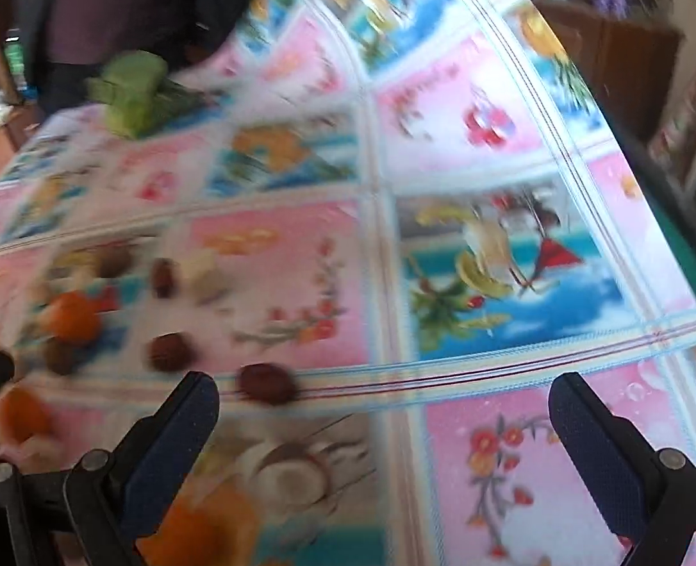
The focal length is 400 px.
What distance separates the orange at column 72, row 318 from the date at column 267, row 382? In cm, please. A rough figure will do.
13 cm
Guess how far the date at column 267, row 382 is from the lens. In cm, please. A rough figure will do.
17 cm
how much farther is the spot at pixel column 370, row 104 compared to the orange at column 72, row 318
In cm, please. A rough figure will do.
18 cm
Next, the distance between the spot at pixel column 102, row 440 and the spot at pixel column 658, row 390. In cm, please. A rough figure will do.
28 cm
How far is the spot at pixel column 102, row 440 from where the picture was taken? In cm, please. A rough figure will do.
16 cm
